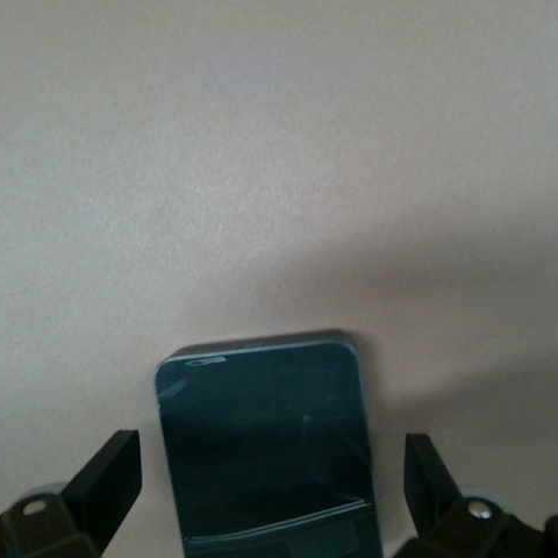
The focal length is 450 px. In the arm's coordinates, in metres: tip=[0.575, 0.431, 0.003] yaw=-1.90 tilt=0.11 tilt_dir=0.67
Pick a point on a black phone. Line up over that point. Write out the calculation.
Black phone: pixel (270, 446)
Where the gripper would land: (276, 444)
Gap right in the image ≈ -0.001 m
Gap up in the image ≈ 0.001 m
Image right, in the arm's axes = (cos(yaw), sin(yaw)) = (cos(-1.90), sin(-1.90)) = (-0.323, -0.946)
Image up, in the arm's axes = (-sin(yaw), cos(yaw)) = (0.946, -0.323)
Move = gap right * image right + gap up * image up = -0.001 * (-0.323, -0.946) + 0.001 * (0.946, -0.323) = (0.001, 0.001) m
Goal = tip + move = (0.575, 0.431) + (0.001, 0.001) = (0.576, 0.432) m
Distance to move = sqrt(0.001^2 + 0.001^2) = 0.001 m
Already lined up (within 0.02 m)? 0.001 < 0.02, so yes
